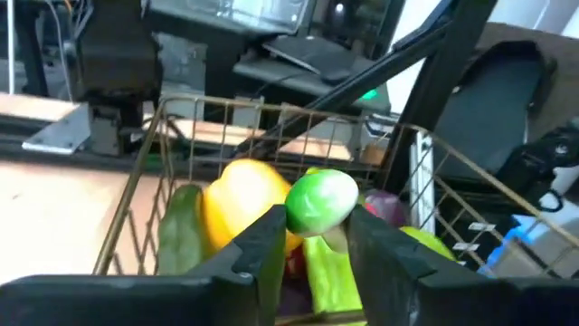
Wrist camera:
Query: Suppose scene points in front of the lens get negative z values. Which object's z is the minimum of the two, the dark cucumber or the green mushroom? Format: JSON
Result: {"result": "the dark cucumber"}
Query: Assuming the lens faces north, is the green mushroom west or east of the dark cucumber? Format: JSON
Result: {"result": "east"}
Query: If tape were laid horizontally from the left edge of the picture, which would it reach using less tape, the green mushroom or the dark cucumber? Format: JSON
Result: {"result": "the dark cucumber"}
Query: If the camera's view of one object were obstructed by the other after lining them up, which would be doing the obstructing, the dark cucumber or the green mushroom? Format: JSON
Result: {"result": "the green mushroom"}
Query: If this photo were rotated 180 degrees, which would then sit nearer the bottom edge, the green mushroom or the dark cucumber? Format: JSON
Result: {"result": "the green mushroom"}
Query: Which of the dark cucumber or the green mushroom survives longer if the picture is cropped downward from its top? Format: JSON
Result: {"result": "the dark cucumber"}
